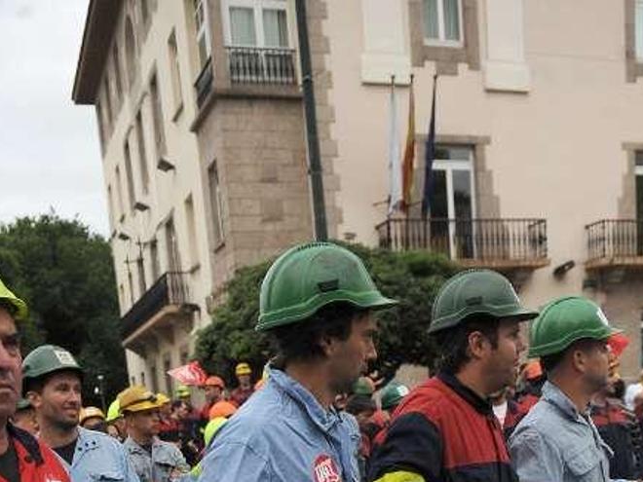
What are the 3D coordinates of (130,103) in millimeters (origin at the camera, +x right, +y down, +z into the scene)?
(-6210, -4461, 23082)

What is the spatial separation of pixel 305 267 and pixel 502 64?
1350 cm

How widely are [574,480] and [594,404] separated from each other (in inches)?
77.8

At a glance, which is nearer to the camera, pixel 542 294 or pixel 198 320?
pixel 542 294

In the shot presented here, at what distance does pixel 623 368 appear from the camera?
48.1ft

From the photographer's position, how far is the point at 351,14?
13.5 meters

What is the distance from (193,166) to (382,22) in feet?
17.8

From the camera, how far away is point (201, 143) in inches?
600

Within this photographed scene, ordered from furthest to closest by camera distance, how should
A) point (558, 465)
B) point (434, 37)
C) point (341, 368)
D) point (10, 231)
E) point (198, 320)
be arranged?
point (10, 231)
point (198, 320)
point (434, 37)
point (558, 465)
point (341, 368)

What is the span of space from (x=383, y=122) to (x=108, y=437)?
1088cm

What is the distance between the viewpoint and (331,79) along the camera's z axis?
13.4m

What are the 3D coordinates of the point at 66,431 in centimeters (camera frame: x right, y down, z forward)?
(-128, 96, 358)

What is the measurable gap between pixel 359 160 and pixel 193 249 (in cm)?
584

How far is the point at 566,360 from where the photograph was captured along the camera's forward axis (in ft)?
9.25

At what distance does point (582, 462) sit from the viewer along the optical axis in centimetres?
253

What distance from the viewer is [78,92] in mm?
30364

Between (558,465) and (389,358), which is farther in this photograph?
(389,358)

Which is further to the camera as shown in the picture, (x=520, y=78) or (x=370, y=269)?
(x=520, y=78)

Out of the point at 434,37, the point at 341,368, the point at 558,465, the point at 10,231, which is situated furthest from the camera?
the point at 10,231

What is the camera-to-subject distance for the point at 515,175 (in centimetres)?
1452

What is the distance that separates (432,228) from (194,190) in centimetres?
582

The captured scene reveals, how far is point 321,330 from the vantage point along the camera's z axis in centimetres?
195

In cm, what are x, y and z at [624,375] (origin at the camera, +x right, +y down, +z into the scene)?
(636, 283, 1452)
